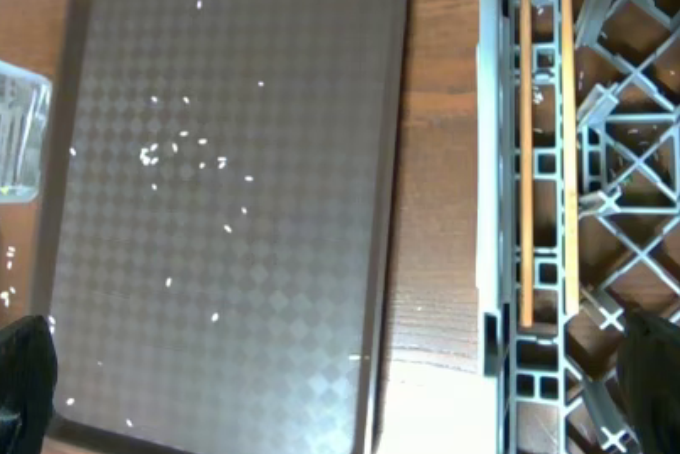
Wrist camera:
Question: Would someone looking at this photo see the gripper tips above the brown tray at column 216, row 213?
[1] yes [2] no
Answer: 2

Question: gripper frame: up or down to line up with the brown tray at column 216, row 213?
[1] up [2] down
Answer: 2

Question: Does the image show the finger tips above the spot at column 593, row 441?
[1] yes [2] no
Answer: 1

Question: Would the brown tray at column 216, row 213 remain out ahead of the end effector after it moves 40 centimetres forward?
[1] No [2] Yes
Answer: 1

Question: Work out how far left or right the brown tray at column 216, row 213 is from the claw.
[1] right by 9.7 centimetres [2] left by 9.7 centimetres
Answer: 2

